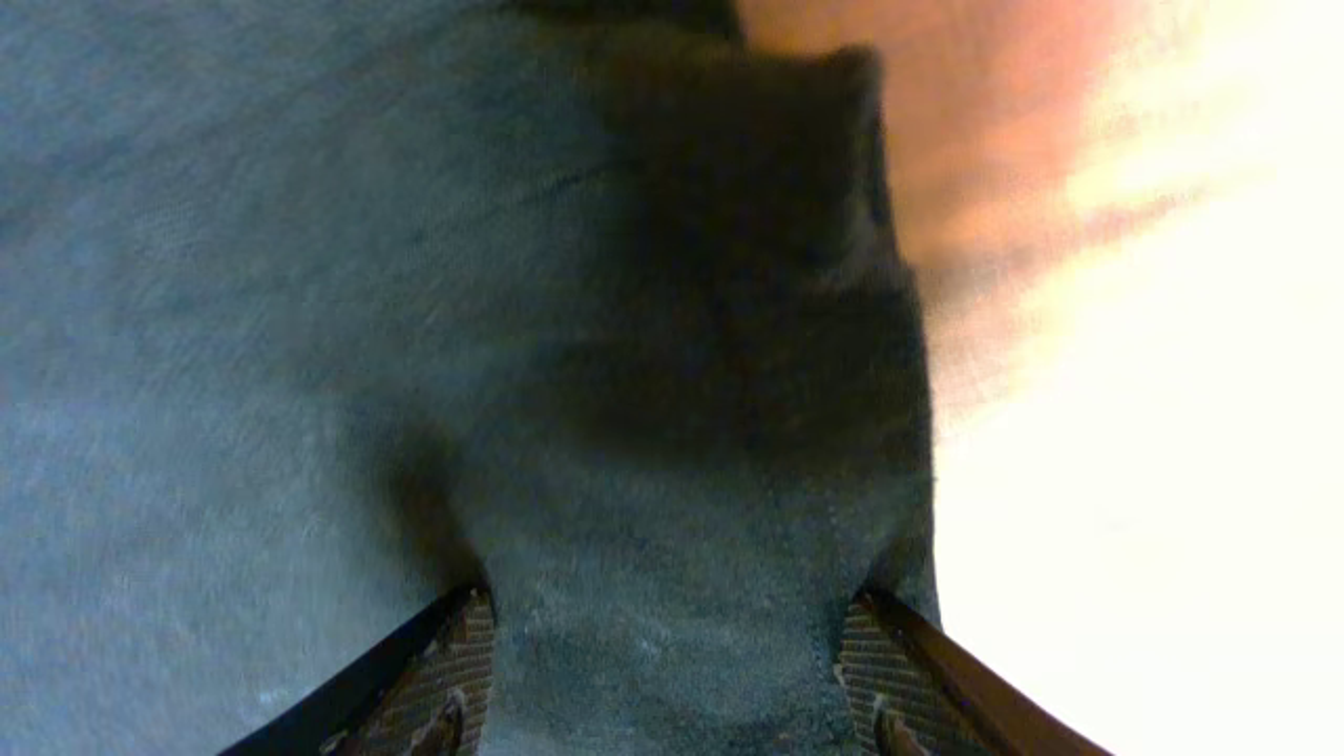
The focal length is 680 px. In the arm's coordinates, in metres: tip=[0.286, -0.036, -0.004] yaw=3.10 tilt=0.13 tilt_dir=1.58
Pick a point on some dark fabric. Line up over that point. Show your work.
Dark fabric: at (458, 313)
Spot straight below the gripper: (664, 616)
Error right in the picture ≈ -0.024 m
Error up in the picture ≈ 0.043 m
Picture right, in the arm's axes = (cos(yaw), sin(yaw)) = (cos(3.10), sin(3.10)) = (-0.999, 0.042)
Picture up, in the arm's axes = (-sin(yaw), cos(yaw)) = (-0.042, -0.999)
Move = error right × picture right + error up × picture up = -0.024 × (-0.999, 0.042) + 0.043 × (-0.042, -0.999) = (0.022, -0.044) m
New position = tip + move = (0.286, -0.036) + (0.022, -0.044) = (0.308, -0.080) m
Distance to move = √(0.022² + (-0.044)²) = 0.049 m
Lined up to begin with (within 0.02 m)? 0.049 ≥ 0.02, so no
